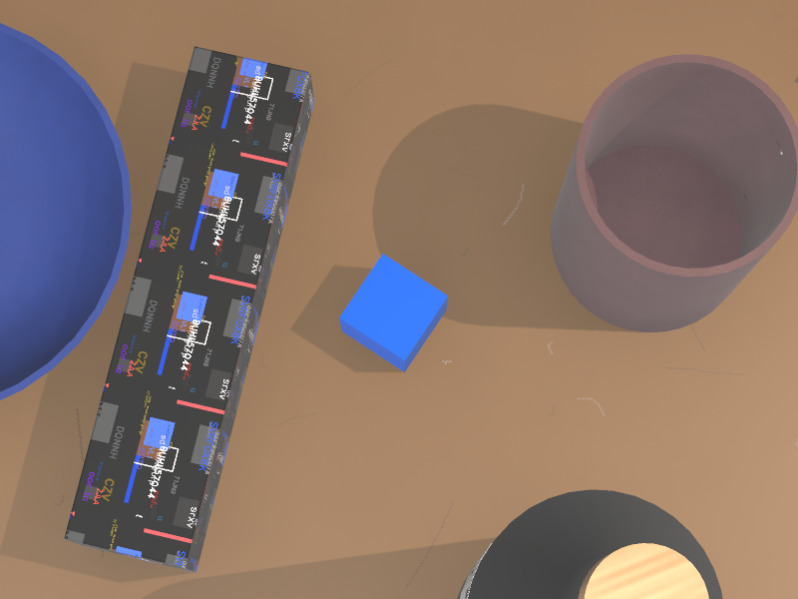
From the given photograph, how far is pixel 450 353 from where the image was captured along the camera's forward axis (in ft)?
2.52

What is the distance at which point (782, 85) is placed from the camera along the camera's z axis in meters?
0.79

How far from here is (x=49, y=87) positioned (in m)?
0.76

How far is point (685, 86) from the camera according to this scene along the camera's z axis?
699 mm

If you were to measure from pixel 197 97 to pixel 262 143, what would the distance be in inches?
1.27

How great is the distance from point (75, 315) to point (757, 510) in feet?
0.92

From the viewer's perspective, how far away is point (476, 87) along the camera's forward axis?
0.79 metres

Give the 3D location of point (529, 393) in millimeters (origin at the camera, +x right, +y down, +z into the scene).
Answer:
(53, 38, 764)

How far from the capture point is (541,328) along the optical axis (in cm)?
76.9

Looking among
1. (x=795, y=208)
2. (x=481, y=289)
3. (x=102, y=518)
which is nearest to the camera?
(x=795, y=208)

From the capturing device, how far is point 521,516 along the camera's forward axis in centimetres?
56.8

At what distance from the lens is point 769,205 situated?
28.10 inches

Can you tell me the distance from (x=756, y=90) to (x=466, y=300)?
15.9 centimetres

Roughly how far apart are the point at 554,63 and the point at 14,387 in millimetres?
258

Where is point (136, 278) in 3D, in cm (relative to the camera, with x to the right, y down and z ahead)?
(-10.2, -0.8, 73.2)

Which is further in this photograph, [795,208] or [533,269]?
[533,269]

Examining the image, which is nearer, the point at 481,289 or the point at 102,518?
the point at 102,518

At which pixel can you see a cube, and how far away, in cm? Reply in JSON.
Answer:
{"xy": [393, 312], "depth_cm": 73.9}
